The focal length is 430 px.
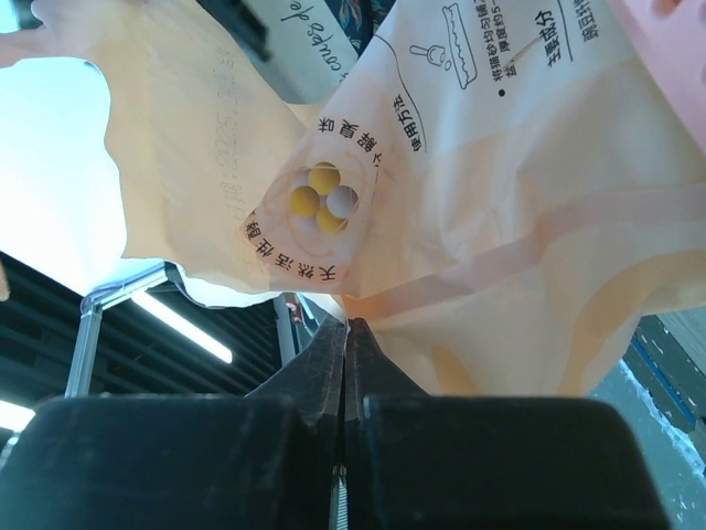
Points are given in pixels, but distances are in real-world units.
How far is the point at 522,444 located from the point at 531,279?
0.443 ft

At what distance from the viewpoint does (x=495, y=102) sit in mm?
144

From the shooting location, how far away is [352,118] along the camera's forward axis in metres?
0.134

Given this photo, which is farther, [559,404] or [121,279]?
[121,279]

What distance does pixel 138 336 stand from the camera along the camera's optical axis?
2980 mm

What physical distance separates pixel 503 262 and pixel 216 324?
396.5 cm

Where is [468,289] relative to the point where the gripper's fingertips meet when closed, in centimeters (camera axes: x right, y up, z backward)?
(4.2, 0.9, -0.2)

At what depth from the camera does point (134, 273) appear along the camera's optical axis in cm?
101.4

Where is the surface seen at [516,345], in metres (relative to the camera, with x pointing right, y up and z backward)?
(0.058, -0.029, -0.155)

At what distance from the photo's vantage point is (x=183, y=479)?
0.098ft

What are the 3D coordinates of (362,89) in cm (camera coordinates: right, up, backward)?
(0.2, 5.5, -13.6)

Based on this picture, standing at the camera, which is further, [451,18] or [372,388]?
[451,18]

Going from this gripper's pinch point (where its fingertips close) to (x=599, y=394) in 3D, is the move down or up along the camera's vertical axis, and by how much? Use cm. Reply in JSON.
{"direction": "down", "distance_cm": 14.4}

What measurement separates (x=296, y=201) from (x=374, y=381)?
0.227 feet

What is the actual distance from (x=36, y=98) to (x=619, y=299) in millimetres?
738

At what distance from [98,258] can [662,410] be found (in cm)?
100.0

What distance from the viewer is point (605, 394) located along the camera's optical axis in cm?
51.4

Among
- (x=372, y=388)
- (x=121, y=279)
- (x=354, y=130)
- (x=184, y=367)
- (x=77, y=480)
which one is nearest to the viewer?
(x=77, y=480)

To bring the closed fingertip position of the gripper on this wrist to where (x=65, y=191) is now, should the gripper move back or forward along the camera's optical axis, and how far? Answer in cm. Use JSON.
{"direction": "forward", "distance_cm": 59.5}

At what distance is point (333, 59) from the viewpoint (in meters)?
0.443

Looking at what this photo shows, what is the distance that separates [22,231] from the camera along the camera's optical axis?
0.780 metres

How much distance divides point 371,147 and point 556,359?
10.3cm

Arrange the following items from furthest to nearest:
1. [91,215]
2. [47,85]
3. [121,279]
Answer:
[121,279], [91,215], [47,85]

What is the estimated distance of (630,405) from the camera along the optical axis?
445 millimetres

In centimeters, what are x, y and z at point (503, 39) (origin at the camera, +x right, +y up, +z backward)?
(4.9, 7.4, -14.1)

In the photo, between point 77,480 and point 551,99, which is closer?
point 77,480

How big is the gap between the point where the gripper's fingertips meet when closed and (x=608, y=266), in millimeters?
103
